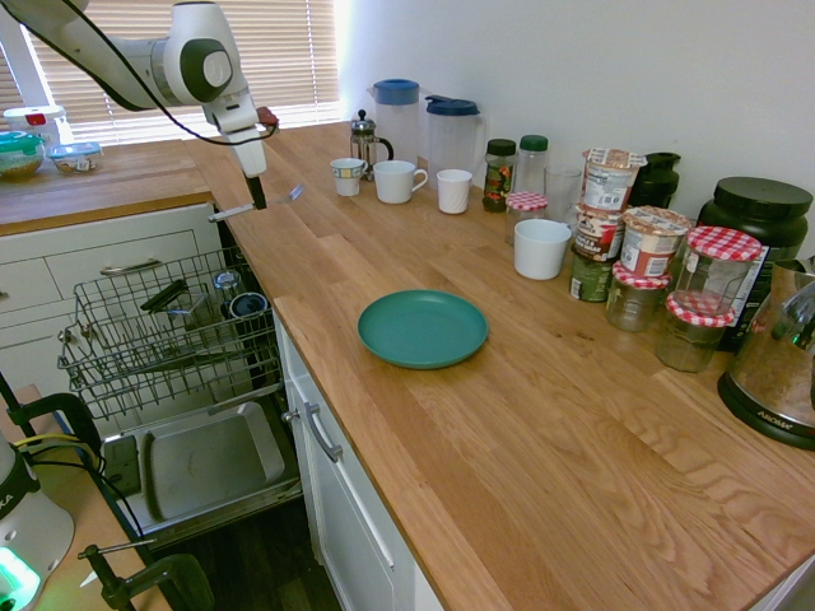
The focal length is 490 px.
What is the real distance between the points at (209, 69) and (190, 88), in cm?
4.2
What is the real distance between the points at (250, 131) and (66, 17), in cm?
29.7
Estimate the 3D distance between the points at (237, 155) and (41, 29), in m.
0.288
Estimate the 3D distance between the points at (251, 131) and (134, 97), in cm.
17.2
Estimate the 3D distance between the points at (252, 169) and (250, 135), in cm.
5.6
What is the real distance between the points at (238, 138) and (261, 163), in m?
0.053
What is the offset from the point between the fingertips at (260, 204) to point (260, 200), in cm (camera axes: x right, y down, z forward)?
0.5, -0.4, -1.5
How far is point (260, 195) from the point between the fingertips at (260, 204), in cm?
2.7
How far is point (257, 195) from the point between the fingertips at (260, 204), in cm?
2.8
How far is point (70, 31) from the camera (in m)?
0.623
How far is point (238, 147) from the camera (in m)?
0.809
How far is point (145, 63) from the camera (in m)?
0.700
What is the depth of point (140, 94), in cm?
72.8
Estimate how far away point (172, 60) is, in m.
0.690
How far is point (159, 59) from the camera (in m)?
0.694
